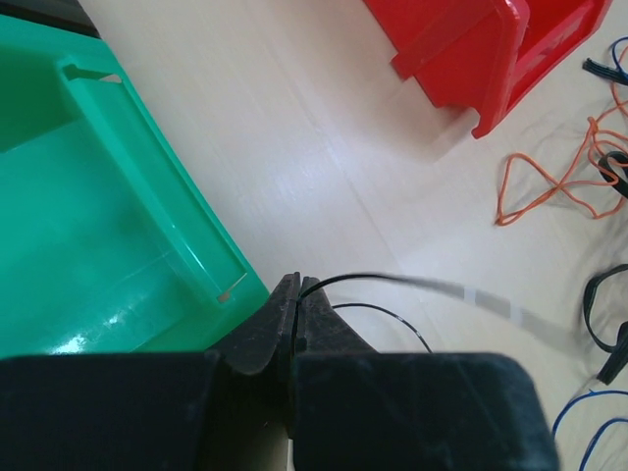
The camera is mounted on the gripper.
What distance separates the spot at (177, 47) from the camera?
18.3 cm or so.

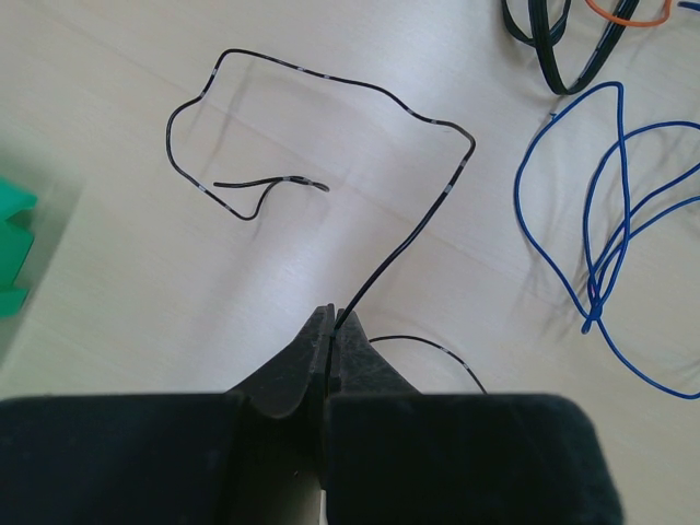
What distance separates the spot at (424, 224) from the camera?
20.4 cm or so.

